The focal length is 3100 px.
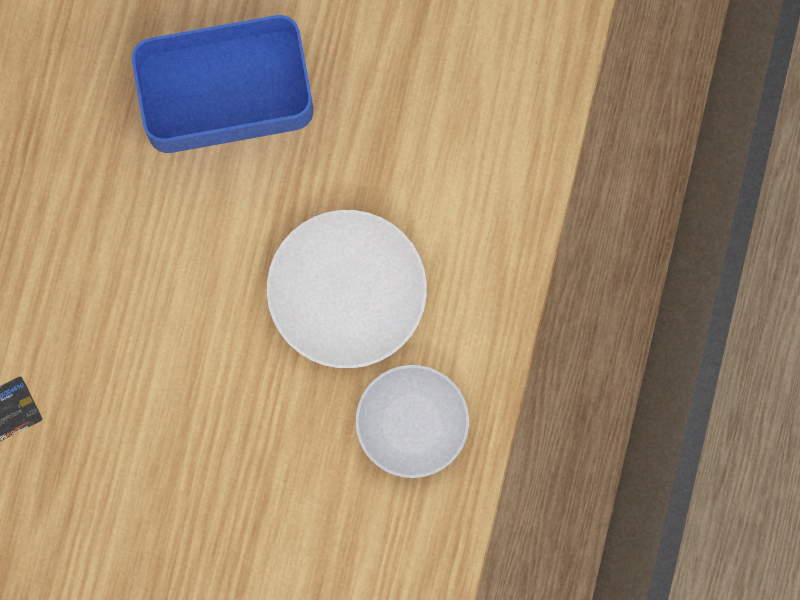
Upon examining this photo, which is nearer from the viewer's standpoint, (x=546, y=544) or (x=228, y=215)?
(x=228, y=215)

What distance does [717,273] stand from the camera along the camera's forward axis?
3139mm

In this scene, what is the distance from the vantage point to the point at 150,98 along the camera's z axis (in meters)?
3.367

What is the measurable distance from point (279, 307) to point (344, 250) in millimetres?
96

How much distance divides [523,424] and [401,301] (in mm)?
923

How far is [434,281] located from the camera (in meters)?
3.341

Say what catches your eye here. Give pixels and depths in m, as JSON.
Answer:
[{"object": "bowl", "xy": [412, 421], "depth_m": 3.316}]

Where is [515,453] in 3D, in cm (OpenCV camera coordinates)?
(15.7, 20.9, 421.4)

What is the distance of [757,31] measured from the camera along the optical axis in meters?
3.441

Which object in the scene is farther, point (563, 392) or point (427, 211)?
point (563, 392)

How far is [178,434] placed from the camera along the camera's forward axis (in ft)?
10.890

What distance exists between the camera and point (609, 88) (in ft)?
14.053

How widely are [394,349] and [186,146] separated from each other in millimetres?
316

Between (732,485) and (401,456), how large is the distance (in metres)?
1.009

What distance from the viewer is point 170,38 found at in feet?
10.881

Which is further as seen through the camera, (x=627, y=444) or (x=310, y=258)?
(x=627, y=444)

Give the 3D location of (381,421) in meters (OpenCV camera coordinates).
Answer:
(-0.020, 0.130, 3.315)

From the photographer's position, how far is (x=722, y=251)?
3.142 meters
